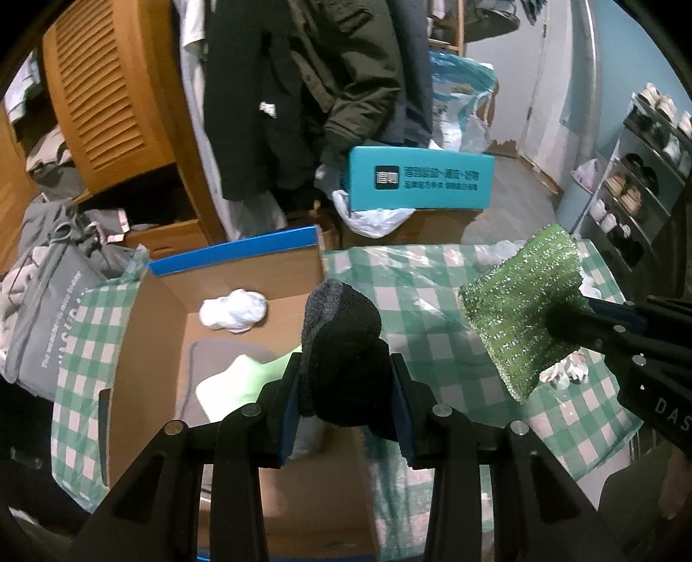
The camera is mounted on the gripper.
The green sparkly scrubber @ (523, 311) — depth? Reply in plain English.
In this image, the depth of the green sparkly scrubber @ (523, 311) is roughly 11.7 centimeters.

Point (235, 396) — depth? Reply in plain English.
In this image, the depth of point (235, 396) is roughly 23.2 centimeters.

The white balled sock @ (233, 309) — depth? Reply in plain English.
In this image, the depth of the white balled sock @ (233, 309) is roughly 29.3 centimeters.

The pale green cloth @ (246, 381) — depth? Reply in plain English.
In this image, the depth of the pale green cloth @ (246, 381) is roughly 24.6 centimeters.

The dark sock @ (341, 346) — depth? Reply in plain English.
In this image, the depth of the dark sock @ (341, 346) is roughly 10.3 centimeters.

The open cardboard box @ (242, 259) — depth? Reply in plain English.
In this image, the depth of the open cardboard box @ (242, 259) is roughly 28.6 centimeters.

